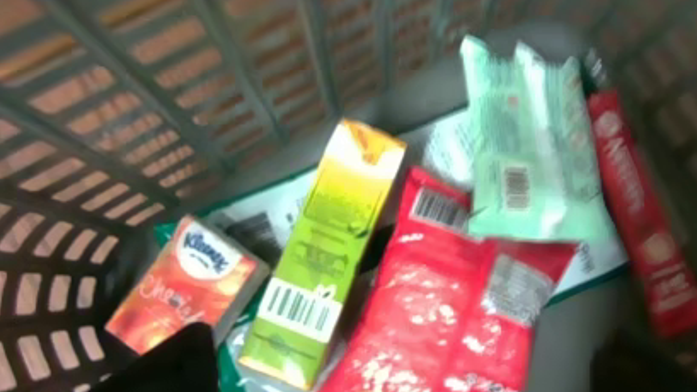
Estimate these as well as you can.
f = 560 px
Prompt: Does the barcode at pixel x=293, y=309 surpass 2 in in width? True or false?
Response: False

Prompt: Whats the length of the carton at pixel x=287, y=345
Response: It's about 5.2 in long.

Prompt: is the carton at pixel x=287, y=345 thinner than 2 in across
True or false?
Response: True

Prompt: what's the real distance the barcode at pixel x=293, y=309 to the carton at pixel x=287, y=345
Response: It comes to 0.7 in.

